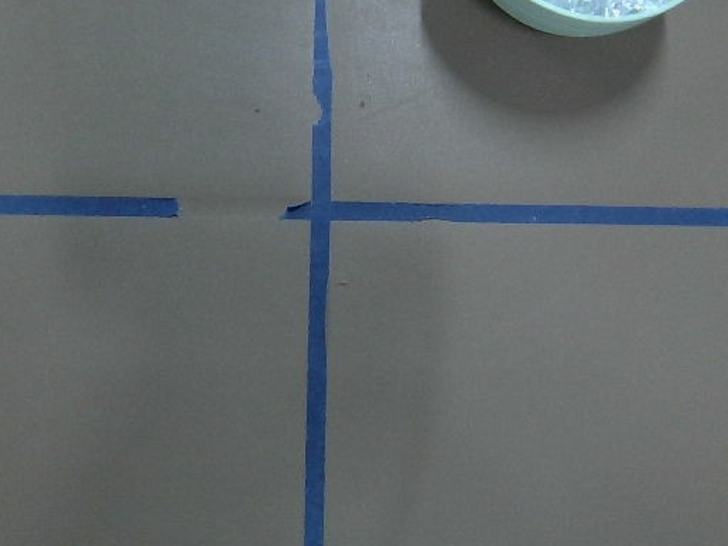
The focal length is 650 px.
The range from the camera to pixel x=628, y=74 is 14 in.
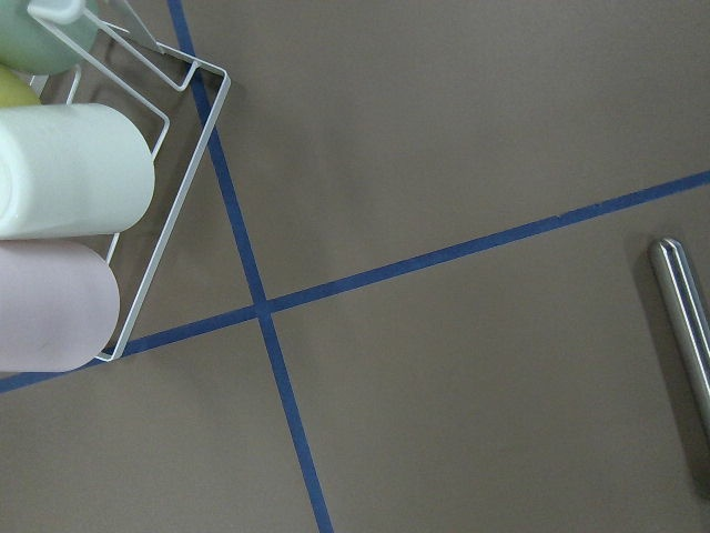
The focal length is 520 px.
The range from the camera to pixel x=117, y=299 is 12 in.
